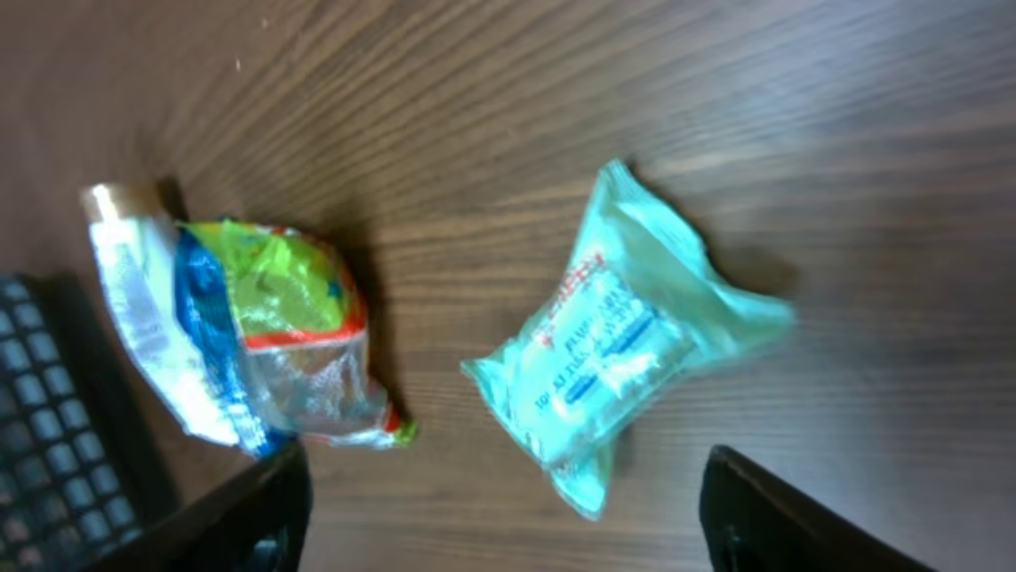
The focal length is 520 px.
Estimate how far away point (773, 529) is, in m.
0.070
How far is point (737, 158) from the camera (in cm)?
18.0
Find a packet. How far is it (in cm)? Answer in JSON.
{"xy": [643, 320], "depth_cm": 17.4}
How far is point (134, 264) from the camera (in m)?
0.373
